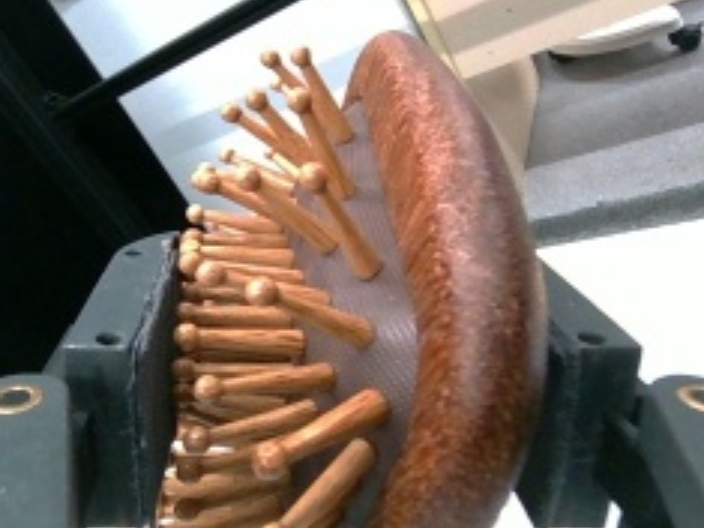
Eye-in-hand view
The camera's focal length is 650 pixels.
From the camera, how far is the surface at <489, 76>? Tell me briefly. 1510 millimetres.
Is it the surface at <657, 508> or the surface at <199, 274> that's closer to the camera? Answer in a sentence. That would be the surface at <657, 508>.
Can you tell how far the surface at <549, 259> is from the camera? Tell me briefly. About 376 millimetres.
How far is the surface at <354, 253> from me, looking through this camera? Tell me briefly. Roughly 84 millimetres from the viewpoint.
